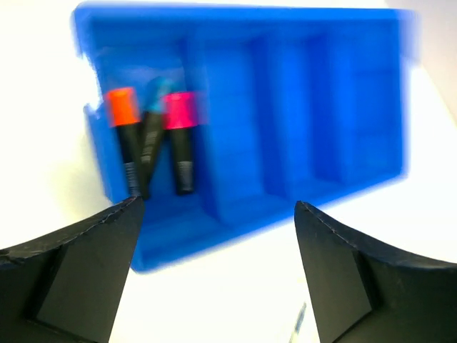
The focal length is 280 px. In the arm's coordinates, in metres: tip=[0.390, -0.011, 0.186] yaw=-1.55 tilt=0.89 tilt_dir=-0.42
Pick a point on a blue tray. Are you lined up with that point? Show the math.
Blue tray: pixel (295, 86)
Spot straight below the gripper: (153, 177)
Offset right in the image ≈ 0.182 m
Offset up in the image ≈ 0.109 m
Image right, in the arm's axes = (cos(yaw), sin(yaw)) = (cos(-1.55), sin(-1.55)) = (0.021, -1.000)
Image up, in the arm's axes = (-sin(yaw), cos(yaw)) = (1.000, 0.021)
Move = offset right × image right + offset up × image up = 0.182 × (0.021, -1.000) + 0.109 × (1.000, 0.021) = (0.113, -0.180) m
Target = tip + move = (0.390, -0.011) + (0.113, -0.180) = (0.503, -0.191) m
Length of the move = √(0.113² + (-0.180)²) = 0.213 m
Lined up (within 0.02 m)? 0.213 ≥ 0.02, so no
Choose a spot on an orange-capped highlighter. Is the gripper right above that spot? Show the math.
Orange-capped highlighter: pixel (121, 99)
Spot straight below the gripper: (153, 177)
Offset right in the image ≈ -0.029 m
Offset up in the image ≈ 0.073 m
Image right, in the arm's axes = (cos(yaw), sin(yaw)) = (cos(-1.55), sin(-1.55)) = (0.021, -1.000)
Image up, in the arm's axes = (-sin(yaw), cos(yaw)) = (1.000, 0.021)
Move = offset right × image right + offset up × image up = -0.029 × (0.021, -1.000) + 0.073 × (1.000, 0.021) = (0.072, 0.031) m
Target = tip + move = (0.390, -0.011) + (0.072, 0.031) = (0.462, 0.020) m
Length of the move = √(0.072² + 0.031²) = 0.078 m
Lined up (within 0.02 m)? 0.078 ≥ 0.02, so no
